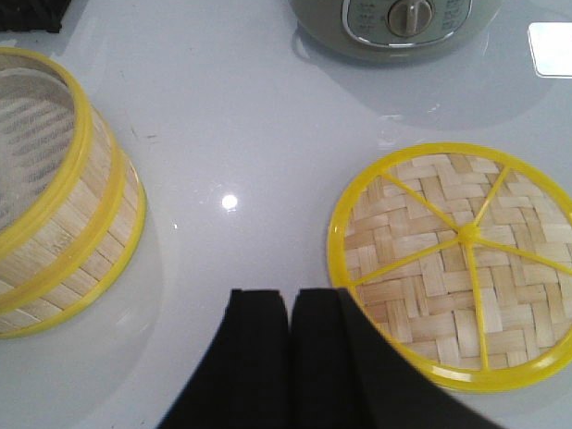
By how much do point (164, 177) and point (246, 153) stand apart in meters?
0.088

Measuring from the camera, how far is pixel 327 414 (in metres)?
0.079

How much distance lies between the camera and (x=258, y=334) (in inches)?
3.83

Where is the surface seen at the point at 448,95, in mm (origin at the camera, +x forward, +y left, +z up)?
(487, -174, 127)

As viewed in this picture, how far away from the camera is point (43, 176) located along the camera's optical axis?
1.196ft

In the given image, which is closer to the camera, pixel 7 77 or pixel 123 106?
pixel 7 77

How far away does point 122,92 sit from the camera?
524mm

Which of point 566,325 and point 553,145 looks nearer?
point 566,325

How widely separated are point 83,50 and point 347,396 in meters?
0.596

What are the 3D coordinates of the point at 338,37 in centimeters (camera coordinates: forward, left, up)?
(47.3, -5.5, 18.5)

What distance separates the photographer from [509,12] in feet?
1.766

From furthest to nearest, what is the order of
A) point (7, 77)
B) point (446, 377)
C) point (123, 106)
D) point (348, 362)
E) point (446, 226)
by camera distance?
1. point (123, 106)
2. point (7, 77)
3. point (446, 226)
4. point (446, 377)
5. point (348, 362)

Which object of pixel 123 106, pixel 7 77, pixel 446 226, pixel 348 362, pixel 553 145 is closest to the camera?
pixel 348 362

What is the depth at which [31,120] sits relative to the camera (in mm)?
391

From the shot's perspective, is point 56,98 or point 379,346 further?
point 56,98

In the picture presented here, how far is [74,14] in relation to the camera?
0.598 metres

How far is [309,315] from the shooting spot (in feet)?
0.357

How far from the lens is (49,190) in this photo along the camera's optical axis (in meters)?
0.312

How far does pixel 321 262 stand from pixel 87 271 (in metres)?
0.197

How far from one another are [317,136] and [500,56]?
22.8 centimetres

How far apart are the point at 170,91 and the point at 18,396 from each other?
1.095 feet

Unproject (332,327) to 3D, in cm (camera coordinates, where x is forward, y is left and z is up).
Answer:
(10.3, -1.0, -2.5)

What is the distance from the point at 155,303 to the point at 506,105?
1.311 ft
